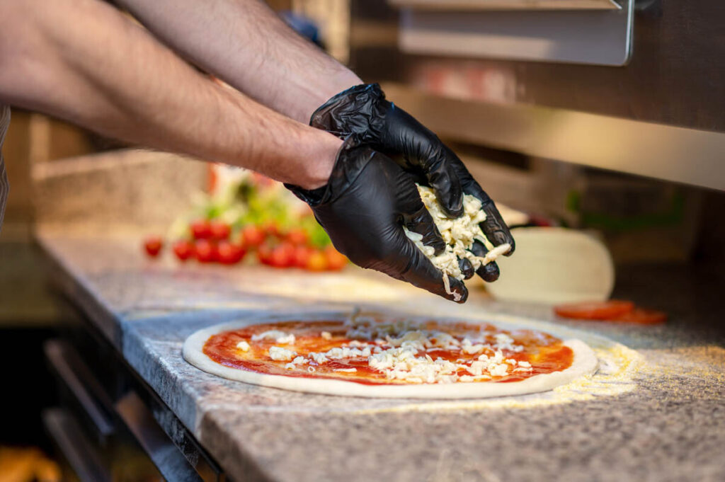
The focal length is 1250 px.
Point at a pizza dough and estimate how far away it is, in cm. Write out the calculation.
Pixel: (380, 390)
Endpoints: (185, 358), (592, 372)
Size in pixels = sqrt((592 - 185)^2 + (372 - 358)^2) = 407 px
True size ≈ 30.5 cm
Depth = focal length * true size / size in pixels = 1250 * 30.5 / 407 = 93.7 cm
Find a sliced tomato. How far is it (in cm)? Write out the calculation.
Pixel: (595, 309)
Endpoints: (554, 311), (634, 307)
Size in pixels = sqrt((634 - 554)^2 + (311 - 307)^2) = 80 px
True size ≈ 7.8 cm
Depth = focal length * true size / size in pixels = 1250 * 7.8 / 80 = 121.9 cm
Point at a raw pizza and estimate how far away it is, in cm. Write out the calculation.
Pixel: (389, 359)
Endpoints: (183, 350), (595, 364)
Size in pixels = sqrt((595 - 183)^2 + (364 - 350)^2) = 412 px
True size ≈ 33.4 cm
Depth = focal length * true size / size in pixels = 1250 * 33.4 / 412 = 101.3 cm
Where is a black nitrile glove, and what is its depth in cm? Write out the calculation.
Pixel: (414, 153)
Endpoints: (338, 93), (514, 245)
Size in pixels = sqrt((514 - 338)^2 + (245 - 93)^2) = 233 px
True size ≈ 19.0 cm
Depth = focal length * true size / size in pixels = 1250 * 19.0 / 233 = 101.9 cm
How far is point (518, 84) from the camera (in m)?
1.224
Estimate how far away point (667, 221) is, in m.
1.398
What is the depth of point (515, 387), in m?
0.935
